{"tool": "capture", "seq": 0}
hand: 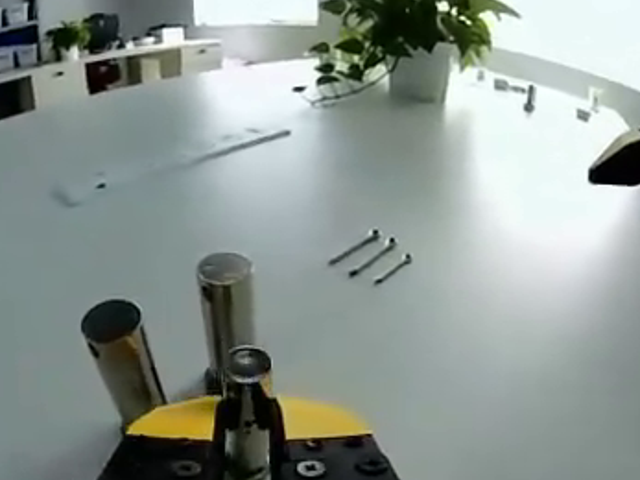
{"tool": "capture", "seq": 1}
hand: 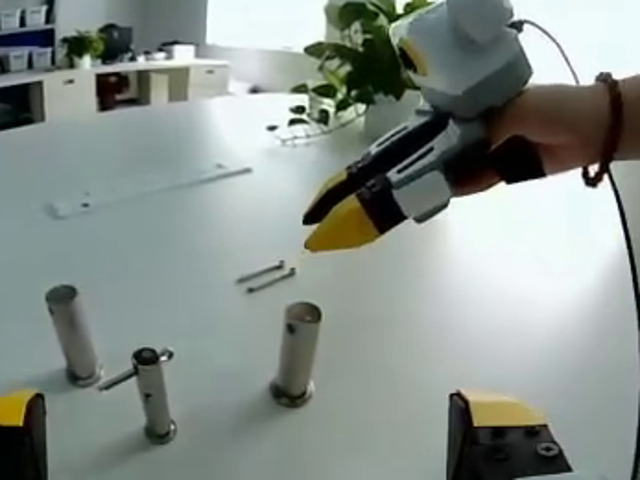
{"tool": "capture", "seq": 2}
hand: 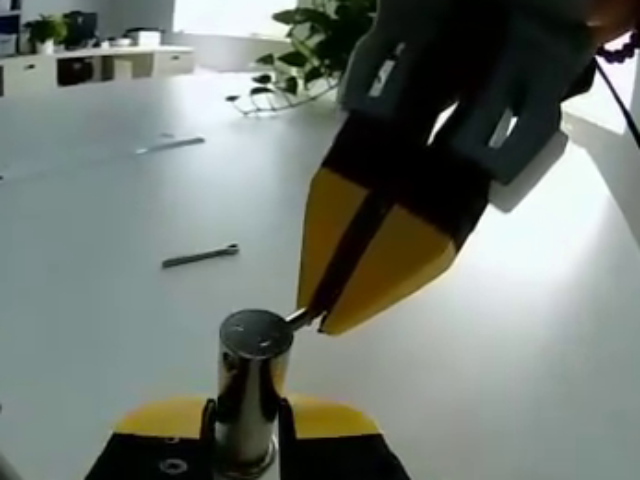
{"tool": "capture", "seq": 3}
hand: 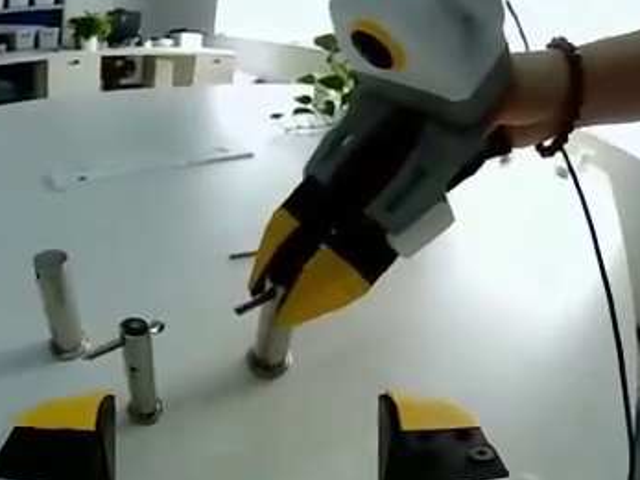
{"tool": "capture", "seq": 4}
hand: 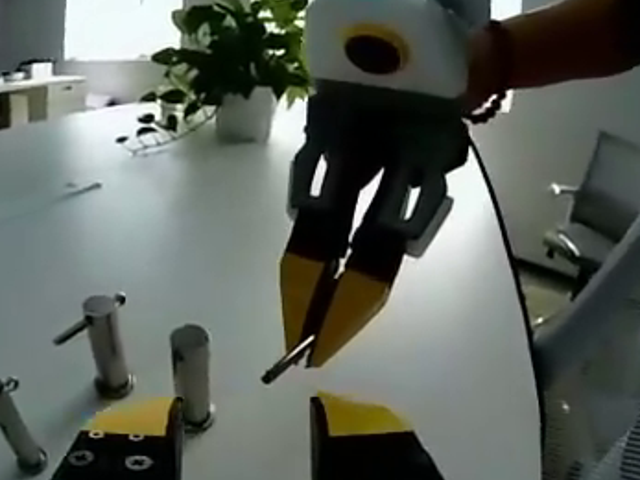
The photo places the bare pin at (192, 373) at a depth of 18 cm.
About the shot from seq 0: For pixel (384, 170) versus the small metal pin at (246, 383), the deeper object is pixel (384, 170).
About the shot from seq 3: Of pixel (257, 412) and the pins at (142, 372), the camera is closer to the pins at (142, 372).
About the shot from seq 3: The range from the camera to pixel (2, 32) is 311 cm.
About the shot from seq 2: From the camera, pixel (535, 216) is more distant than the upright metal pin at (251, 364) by 36 cm.
